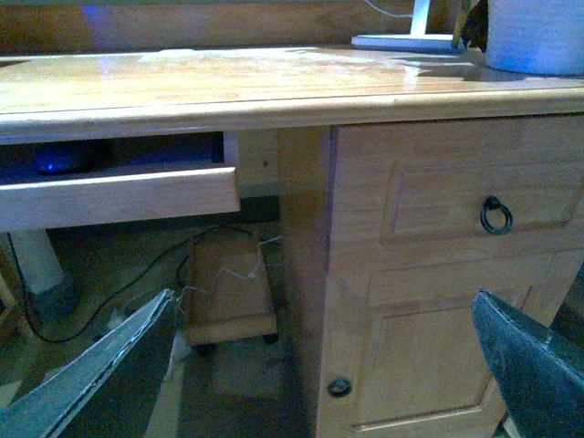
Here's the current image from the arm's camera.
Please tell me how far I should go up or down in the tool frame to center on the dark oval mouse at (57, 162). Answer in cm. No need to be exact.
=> down 5 centimeters
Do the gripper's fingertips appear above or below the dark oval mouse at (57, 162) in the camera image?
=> below
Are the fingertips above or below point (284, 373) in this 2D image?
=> above
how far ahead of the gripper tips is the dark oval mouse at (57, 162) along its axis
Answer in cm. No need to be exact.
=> 24 centimeters
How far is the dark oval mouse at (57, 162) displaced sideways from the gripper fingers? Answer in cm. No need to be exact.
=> left 22 centimeters
